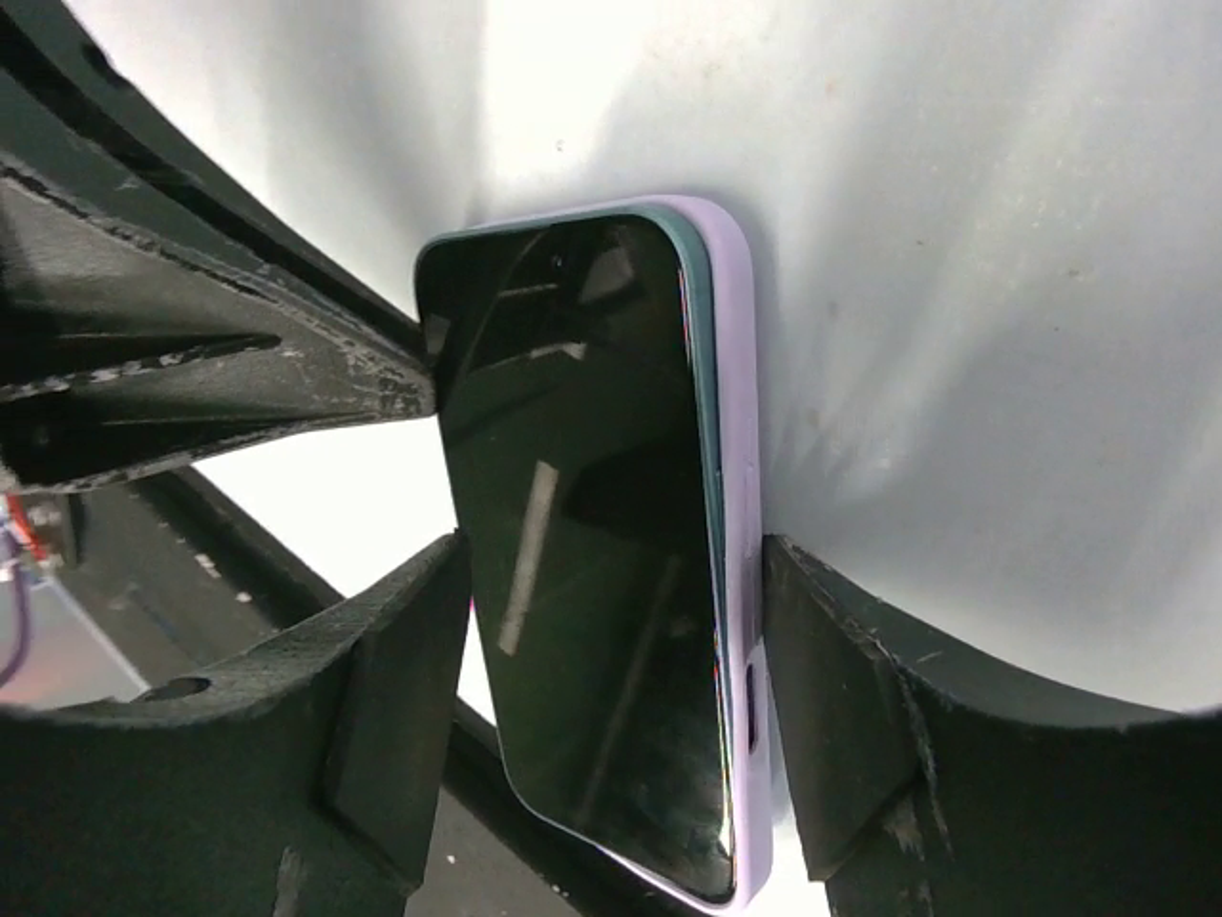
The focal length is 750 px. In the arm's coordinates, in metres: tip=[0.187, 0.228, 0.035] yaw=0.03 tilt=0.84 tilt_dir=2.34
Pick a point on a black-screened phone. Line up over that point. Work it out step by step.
Black-screened phone: at (573, 535)
Spot straight below the gripper: (613, 547)
Offset right in the picture ≈ -0.009 m
Offset up in the picture ≈ 0.001 m
Picture right, in the arm's axes = (cos(yaw), sin(yaw)) = (cos(0.03), sin(0.03)) = (1.000, 0.030)
Picture up, in the arm's axes = (-sin(yaw), cos(yaw)) = (-0.030, 1.000)
Move = offset right * picture right + offset up * picture up = -0.009 * (1.000, 0.030) + 0.001 * (-0.030, 1.000) = (-0.009, 0.001) m
Goal = tip + move = (0.187, 0.228) + (-0.009, 0.001) = (0.178, 0.229) m
Length of the move = sqrt((-0.009)^2 + 0.001^2) = 0.009 m
Already lined up (within 0.02 m)? 0.009 < 0.02, so yes
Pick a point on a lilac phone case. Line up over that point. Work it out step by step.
Lilac phone case: at (741, 478)
Spot straight below the gripper: (613, 547)
Offset right in the picture ≈ 0.025 m
Offset up in the picture ≈ 0.017 m
Picture right, in the arm's axes = (cos(yaw), sin(yaw)) = (cos(0.03), sin(0.03)) = (1.000, 0.030)
Picture up, in the arm's axes = (-sin(yaw), cos(yaw)) = (-0.030, 1.000)
Move = offset right * picture right + offset up * picture up = 0.025 * (1.000, 0.030) + 0.017 * (-0.030, 1.000) = (0.024, 0.018) m
Goal = tip + move = (0.187, 0.228) + (0.024, 0.018) = (0.211, 0.246) m
Length of the move = sqrt(0.024^2 + 0.018^2) = 0.030 m
Already lined up (within 0.02 m)? 0.030 >= 0.02, so no
